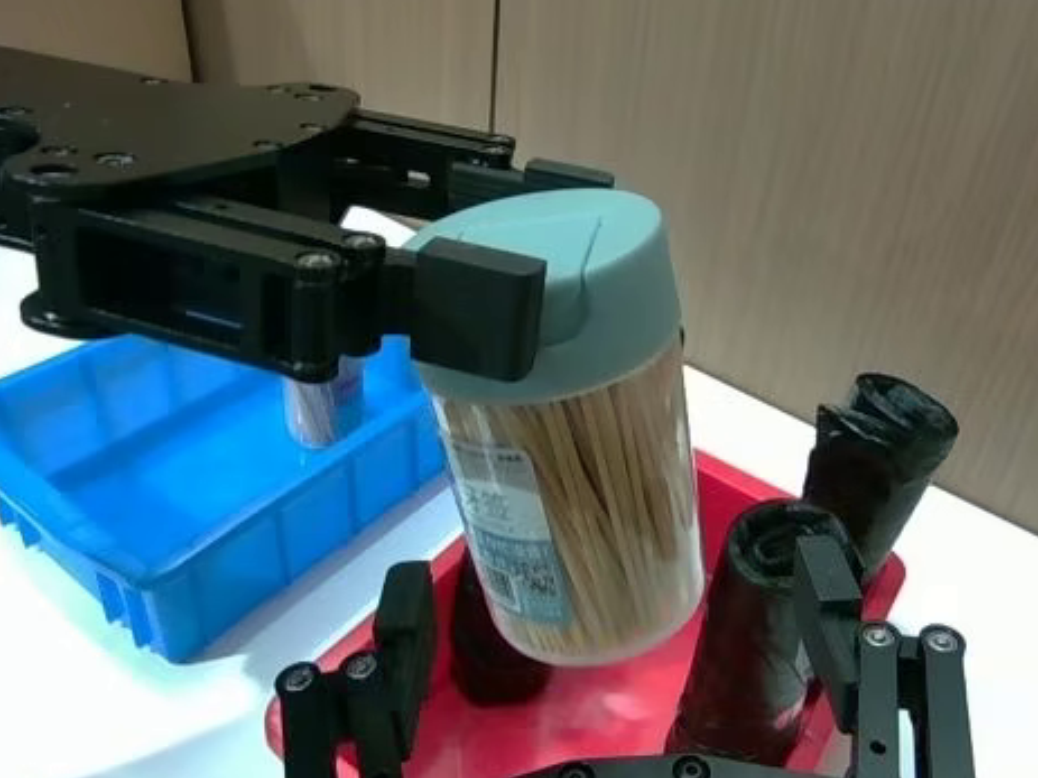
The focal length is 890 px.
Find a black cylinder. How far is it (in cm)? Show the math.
Location: (879, 449)
Opposite edges: (816, 440), (918, 501)
Apparent span = √((918 - 816)² + (501 - 440)²) = 119 px
Physical span ≈ 4.9 cm
Depth = focal length × physical span / apparent span = 890 × 4.9 / 119 = 36.6 cm
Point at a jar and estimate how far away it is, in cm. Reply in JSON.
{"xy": [570, 460], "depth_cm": 15.1}
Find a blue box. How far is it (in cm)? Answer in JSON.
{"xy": [137, 456], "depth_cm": 52.1}
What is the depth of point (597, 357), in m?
0.14
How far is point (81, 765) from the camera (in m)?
0.37
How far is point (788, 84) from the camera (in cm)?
54.5
